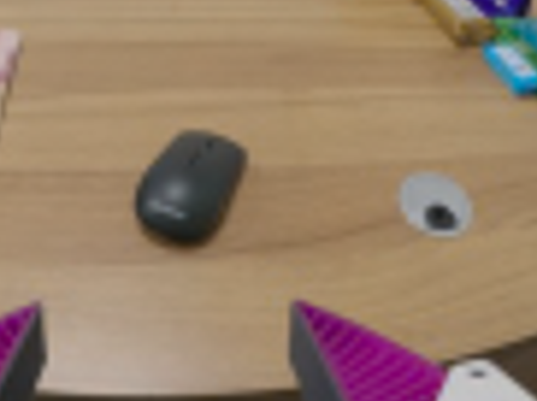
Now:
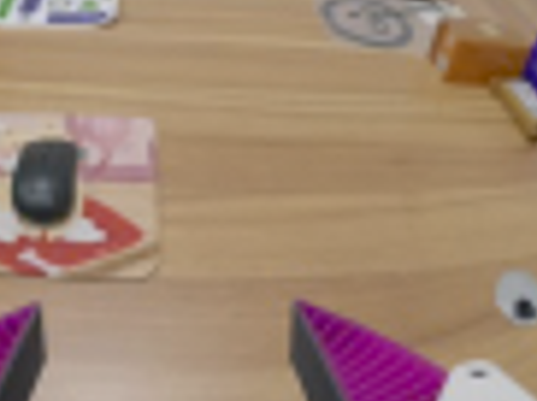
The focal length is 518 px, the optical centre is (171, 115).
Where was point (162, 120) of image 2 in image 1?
[30, 31]
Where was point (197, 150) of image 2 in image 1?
[59, 55]
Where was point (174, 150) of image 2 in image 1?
[35, 56]
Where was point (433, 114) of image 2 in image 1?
[338, 19]
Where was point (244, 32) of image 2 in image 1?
out of view
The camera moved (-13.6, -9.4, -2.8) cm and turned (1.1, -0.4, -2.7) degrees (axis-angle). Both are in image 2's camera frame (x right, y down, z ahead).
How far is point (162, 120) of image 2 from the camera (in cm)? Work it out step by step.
In image 1: (30, 31)
Lens distortion: too large to triangulate
Depth ~ 58.4 cm
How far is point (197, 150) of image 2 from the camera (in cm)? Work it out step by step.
In image 1: (59, 55)
Lens distortion: small
With the camera's turn undone = (59, 55) rotated by (-1.1, 0.4, 2.7) degrees = (66, 60)
Parallax in x = 66 - 197 = -131 px
Pixels from centre = 66 - 171 = -105 px
Depth = (focal length * move right - pixels from centre * move ahead) / parallax = (518 * (-13.6) - (-105) * (-2.8)) / (-131) = (-7044.8 - 294) / (-131) = -7338.8 / (-131) = 56.0 cm
